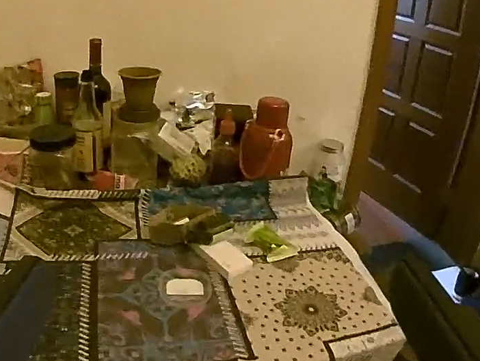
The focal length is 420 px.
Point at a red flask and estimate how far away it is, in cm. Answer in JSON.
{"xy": [267, 139], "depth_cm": 79.4}
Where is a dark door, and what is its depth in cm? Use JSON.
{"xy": [440, 31], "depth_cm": 170.4}
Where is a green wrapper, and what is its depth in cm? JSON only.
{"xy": [270, 242], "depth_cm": 68.1}
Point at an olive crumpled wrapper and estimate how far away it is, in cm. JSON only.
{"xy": [184, 225], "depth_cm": 65.8}
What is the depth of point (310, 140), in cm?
121.1
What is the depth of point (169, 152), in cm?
88.9
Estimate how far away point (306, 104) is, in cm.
116.0
